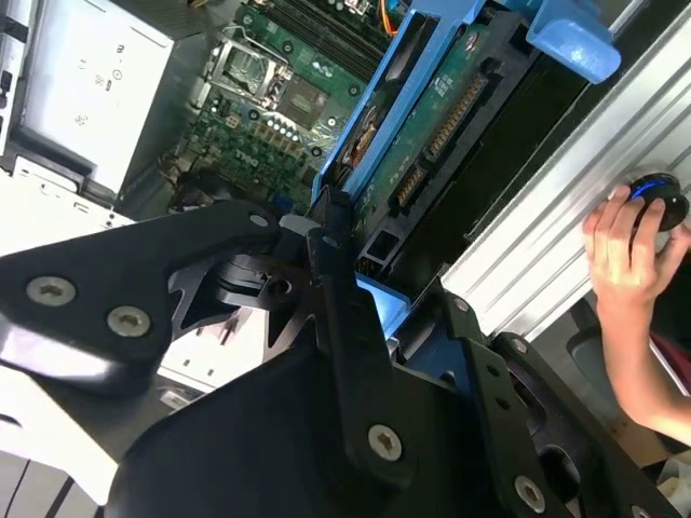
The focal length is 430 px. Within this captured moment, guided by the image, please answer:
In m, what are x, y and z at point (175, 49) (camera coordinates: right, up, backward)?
(-0.114, 0.141, -0.287)

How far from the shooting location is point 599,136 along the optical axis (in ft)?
1.530

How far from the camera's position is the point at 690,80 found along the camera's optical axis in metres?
0.435

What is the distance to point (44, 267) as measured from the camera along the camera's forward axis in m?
0.068

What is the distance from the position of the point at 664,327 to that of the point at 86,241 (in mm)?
1009

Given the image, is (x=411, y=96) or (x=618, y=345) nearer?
(x=411, y=96)

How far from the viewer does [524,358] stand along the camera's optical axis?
115 mm

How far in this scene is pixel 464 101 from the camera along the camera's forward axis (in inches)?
4.24

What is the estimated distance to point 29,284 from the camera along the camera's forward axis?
0.211 ft

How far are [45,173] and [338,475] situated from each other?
350mm

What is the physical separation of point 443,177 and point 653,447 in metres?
2.346

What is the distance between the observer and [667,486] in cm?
176.2

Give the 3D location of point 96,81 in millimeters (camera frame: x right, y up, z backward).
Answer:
(-170, 121, -292)

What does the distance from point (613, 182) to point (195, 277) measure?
21.25 inches

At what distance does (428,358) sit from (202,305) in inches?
2.33

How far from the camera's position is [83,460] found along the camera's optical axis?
6.1 centimetres

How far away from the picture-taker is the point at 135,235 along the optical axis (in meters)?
0.084

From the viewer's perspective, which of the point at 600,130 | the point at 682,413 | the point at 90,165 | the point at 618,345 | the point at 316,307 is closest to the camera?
the point at 316,307

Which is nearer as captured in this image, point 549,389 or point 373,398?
point 373,398

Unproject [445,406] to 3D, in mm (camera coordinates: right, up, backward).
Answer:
(20, -30, -86)

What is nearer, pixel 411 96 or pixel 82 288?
pixel 82 288

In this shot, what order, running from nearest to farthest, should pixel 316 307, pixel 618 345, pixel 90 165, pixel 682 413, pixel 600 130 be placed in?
1. pixel 316 307
2. pixel 90 165
3. pixel 600 130
4. pixel 618 345
5. pixel 682 413
